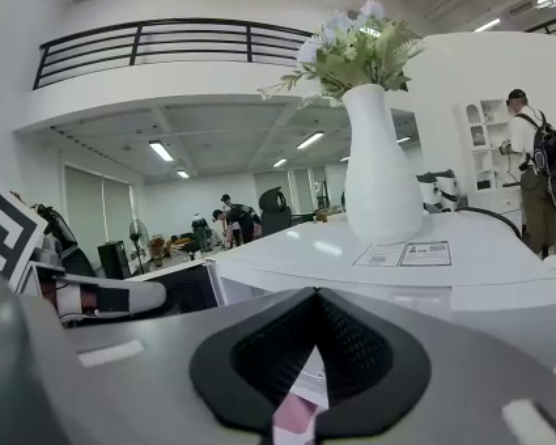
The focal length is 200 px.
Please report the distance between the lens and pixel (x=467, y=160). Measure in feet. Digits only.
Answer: 5.4
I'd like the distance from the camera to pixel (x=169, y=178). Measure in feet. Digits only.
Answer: 14.7
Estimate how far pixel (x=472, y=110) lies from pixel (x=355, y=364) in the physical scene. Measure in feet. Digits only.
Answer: 9.3
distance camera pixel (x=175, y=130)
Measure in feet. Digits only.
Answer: 9.5
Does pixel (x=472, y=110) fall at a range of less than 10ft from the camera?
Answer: yes
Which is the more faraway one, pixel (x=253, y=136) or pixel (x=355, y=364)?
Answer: pixel (x=253, y=136)
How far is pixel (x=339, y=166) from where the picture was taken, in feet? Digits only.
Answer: 13.5
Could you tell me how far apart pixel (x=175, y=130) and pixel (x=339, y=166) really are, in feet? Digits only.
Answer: 10.7
